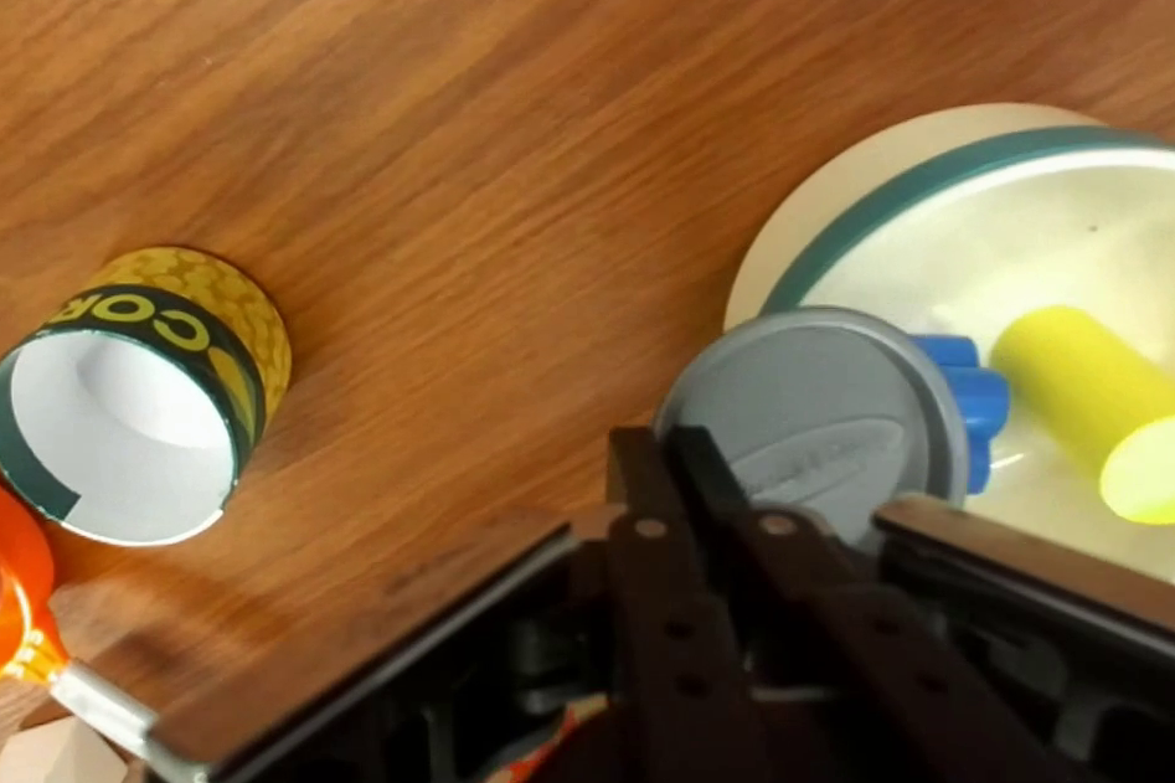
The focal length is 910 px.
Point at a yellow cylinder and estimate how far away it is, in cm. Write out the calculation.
Location: (1106, 406)
Endpoints: (1080, 466), (1155, 363)
Size in the image = √((1155 − 1080)² + (466 − 363)²) = 127 px
True size ≈ 3.1 cm
Depth = focal length × true size ÷ size in the image = 910 × 3.1 ÷ 127 = 22.2 cm
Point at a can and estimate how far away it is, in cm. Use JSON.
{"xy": [207, 312], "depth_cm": 23.8}
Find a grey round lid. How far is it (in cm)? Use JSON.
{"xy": [822, 398], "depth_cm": 17.1}
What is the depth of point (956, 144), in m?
0.207
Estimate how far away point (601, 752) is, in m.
0.086
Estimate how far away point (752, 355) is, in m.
0.171
